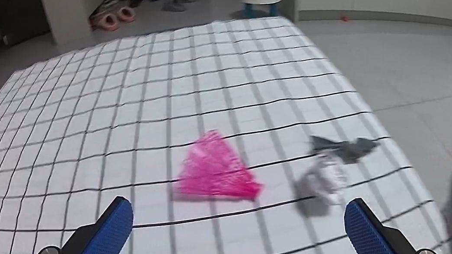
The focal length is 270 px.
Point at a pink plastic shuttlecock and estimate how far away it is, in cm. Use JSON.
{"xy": [213, 170], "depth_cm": 23.8}
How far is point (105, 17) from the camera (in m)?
1.820
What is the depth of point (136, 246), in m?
0.201
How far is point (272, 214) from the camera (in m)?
0.223
